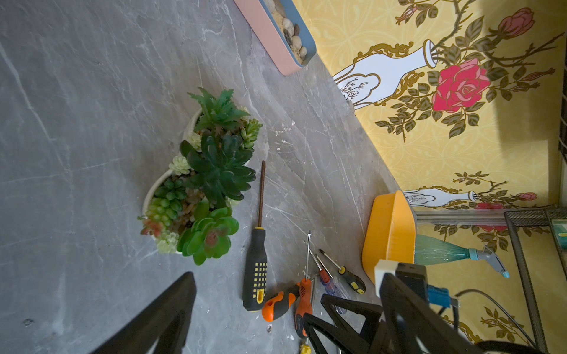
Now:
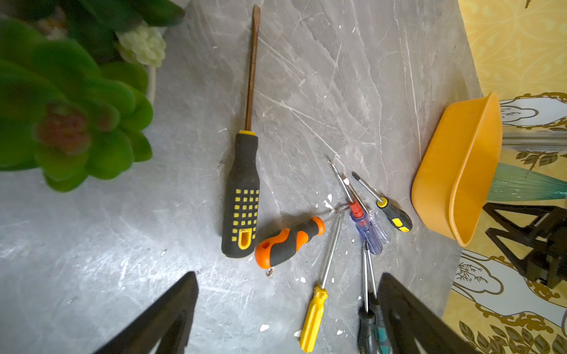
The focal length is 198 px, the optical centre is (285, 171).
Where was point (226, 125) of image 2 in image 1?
[247, 224]
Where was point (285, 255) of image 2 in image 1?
[282, 310]
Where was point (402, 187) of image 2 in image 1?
[355, 258]
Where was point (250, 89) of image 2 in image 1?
[261, 203]
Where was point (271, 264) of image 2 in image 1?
[274, 317]
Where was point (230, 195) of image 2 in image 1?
[251, 267]
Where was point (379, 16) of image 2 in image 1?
[324, 153]
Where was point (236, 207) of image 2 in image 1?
[256, 274]
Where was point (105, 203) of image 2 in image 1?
hidden
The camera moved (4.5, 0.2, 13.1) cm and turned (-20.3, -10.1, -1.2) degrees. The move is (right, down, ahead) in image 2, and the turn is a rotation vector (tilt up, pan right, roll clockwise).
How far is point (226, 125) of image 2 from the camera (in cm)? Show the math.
Same point in image 1: (247, 224)
Lens distortion: small
Corrected for the turn = (247, 224) rotated by (20.3, 10.1, 1.2) degrees = (283, 152)
Shift in x = 283 - 226 = 57 px
Pixels from centre = 283 - 285 = -2 px
Depth = (focal length * move right - pixels from centre * move ahead) / shift = (198 * 4.5 - (-2) * 13.1) / 57 = (891 - (-26.2)) / 57 = 917.2 / 57 = 16.1 cm
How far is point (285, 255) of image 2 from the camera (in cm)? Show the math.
Same point in image 1: (282, 310)
Lens distortion: small, but non-square pixels can throw off triangulation
Depth: about 18.1 cm
